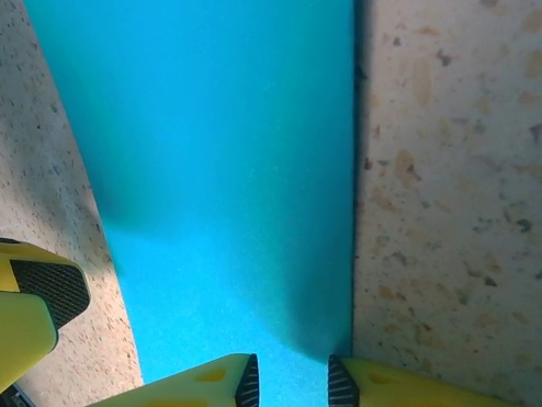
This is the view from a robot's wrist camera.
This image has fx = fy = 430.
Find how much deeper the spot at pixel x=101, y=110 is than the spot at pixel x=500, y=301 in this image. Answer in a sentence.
It's 61 mm farther away.
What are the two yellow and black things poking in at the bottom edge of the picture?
The gripper's fingers
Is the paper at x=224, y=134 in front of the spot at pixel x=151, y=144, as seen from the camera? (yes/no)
Yes
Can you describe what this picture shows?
A flat, bright blue sheet-like item lies on a speckled, terrazzo-like surface, with yellow and black gripper fingers at the bottom and a yellow and black object at the left edge.
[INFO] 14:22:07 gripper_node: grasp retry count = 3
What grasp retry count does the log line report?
3 retries
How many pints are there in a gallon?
There are 8 pints in a gallon.
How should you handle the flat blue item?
Pinch it gently by an edge and lift slowly so that it doesn't crease or tear.
